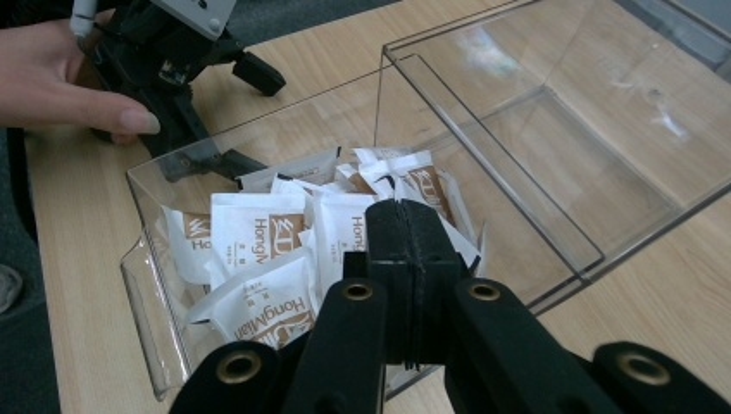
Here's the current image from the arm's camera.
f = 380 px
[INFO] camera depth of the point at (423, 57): 22.6 cm
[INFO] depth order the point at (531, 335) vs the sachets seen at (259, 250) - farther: the sachets seen at (259, 250)
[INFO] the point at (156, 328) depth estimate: 14.5 cm
